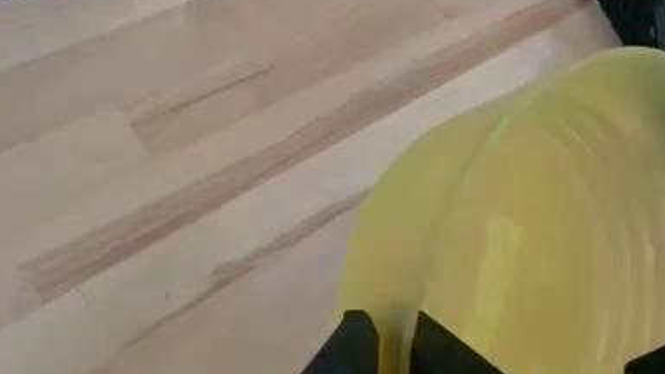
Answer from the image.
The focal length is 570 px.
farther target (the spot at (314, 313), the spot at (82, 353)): The spot at (314, 313).
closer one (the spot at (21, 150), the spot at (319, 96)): The spot at (21, 150).
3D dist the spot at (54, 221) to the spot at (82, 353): 8.3 cm.
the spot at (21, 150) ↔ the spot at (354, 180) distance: 22.5 cm.
